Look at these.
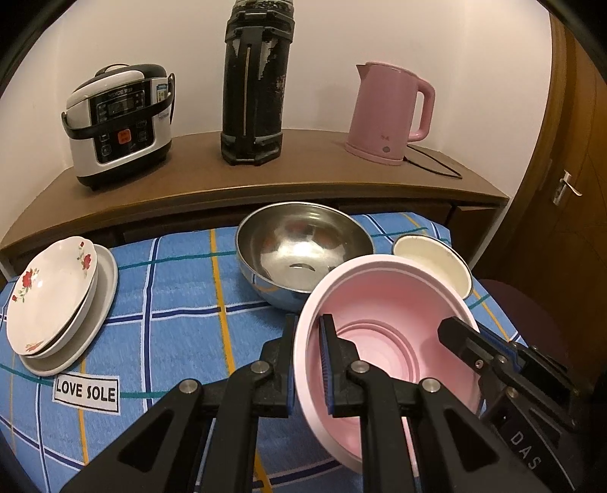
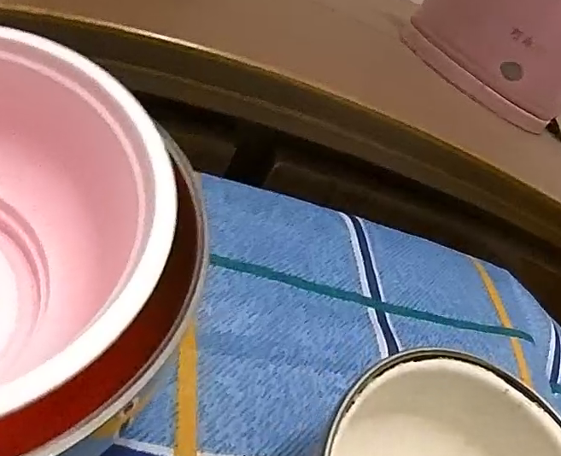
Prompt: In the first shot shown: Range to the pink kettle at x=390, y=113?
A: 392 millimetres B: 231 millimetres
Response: A

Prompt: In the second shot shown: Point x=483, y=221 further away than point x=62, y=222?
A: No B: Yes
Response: B

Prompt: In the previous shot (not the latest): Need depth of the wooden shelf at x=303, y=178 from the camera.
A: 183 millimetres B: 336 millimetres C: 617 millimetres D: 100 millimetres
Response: B

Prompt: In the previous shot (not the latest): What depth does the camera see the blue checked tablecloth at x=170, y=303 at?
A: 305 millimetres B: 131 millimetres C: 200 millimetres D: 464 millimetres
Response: C

